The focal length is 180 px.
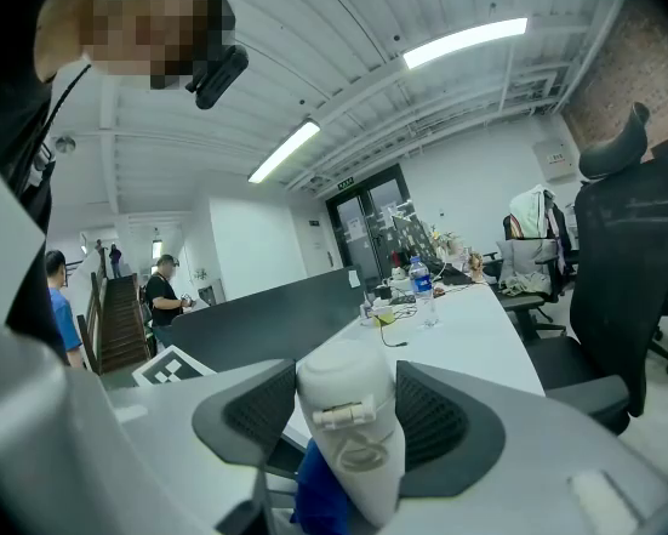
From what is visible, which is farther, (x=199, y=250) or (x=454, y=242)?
(x=199, y=250)

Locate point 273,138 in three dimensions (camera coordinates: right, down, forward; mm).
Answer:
(-841, -1743, 2171)

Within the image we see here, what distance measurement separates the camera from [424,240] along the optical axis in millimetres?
927

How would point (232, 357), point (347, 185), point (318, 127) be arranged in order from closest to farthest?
point (232, 357) < point (318, 127) < point (347, 185)

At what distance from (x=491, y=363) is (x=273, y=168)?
2.563 m

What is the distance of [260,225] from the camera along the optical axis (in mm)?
2795

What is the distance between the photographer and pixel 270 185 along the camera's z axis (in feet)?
10.237

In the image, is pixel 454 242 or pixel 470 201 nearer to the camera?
pixel 454 242

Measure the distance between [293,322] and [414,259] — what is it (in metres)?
0.433

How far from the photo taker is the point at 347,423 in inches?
2.88

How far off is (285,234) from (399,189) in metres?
2.310

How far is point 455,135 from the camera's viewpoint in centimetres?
244.1

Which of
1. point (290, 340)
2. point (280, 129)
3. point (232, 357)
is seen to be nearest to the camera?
point (232, 357)

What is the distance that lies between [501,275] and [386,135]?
2.620 meters

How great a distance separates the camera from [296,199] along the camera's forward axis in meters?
3.553

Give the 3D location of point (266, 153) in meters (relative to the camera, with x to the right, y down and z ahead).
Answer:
(-1.019, -1.682, 2.416)

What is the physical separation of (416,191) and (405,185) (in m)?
0.264

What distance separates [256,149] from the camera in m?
2.274

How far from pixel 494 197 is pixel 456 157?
0.944m

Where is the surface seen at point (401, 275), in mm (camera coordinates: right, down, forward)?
(449, 55, 1163)

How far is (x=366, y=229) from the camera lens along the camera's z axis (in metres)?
3.817

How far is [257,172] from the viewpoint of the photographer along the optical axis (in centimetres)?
210.6

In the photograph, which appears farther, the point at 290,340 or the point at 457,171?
the point at 457,171
